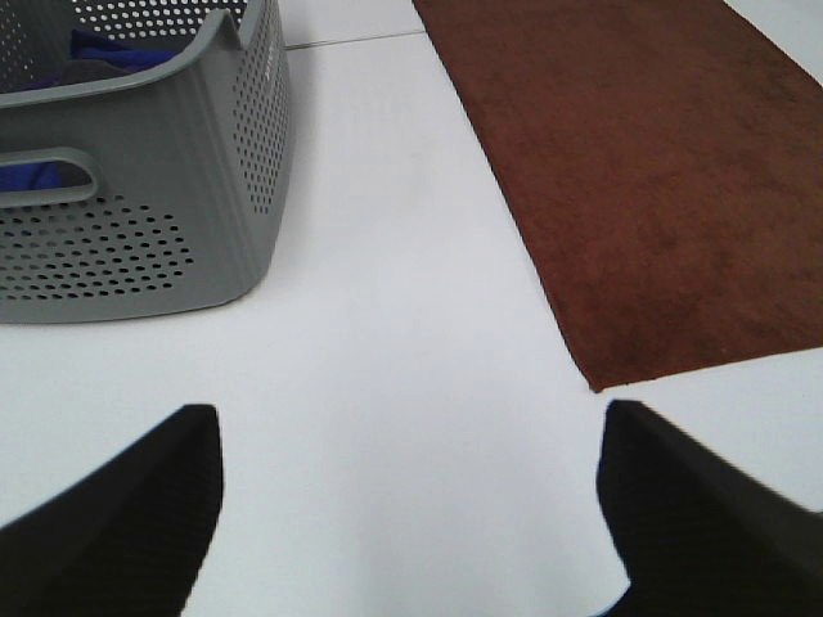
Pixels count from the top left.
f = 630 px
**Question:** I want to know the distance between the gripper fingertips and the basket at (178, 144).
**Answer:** ~27.6 centimetres

